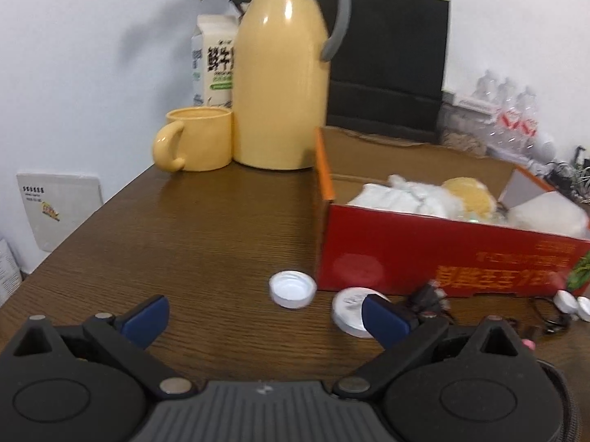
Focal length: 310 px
What does the white bottle cap at 291,288 measure across? No need to be exact.
Edge to edge, the white bottle cap at 291,288 spans 0.03m.
Any idea how far the yellow mug at 196,136 is from the red cardboard box at 386,252? No need to be exact.
The red cardboard box at 386,252 lies at a distance from the yellow mug at 196,136 of about 0.29m.
which of the yellow mug and the red cardboard box does the camera see from farther away
Given the yellow mug and the red cardboard box, the farther one from the lens is the yellow mug.
